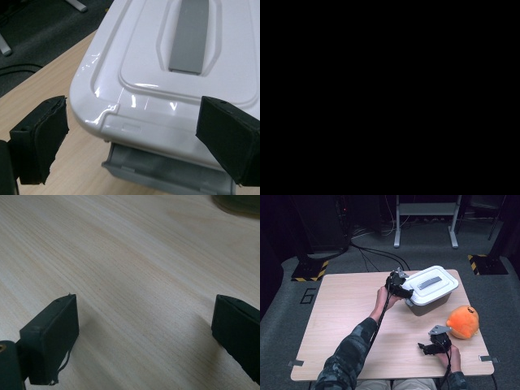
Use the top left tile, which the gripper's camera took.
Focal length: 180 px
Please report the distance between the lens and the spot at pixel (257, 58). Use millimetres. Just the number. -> 155
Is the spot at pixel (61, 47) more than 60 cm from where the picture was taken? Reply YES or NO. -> YES
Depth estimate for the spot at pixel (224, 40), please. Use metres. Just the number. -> 0.168
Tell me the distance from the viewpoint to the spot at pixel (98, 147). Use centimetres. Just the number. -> 24.6
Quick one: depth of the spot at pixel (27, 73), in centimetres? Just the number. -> 120.2
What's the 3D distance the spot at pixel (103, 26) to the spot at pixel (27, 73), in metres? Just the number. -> 1.247
